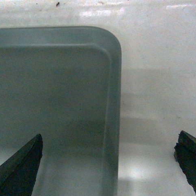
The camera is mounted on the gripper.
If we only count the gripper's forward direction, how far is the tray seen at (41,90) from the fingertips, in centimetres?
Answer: About 5.0 cm
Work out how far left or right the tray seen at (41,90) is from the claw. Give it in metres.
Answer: Left: 0.054 m
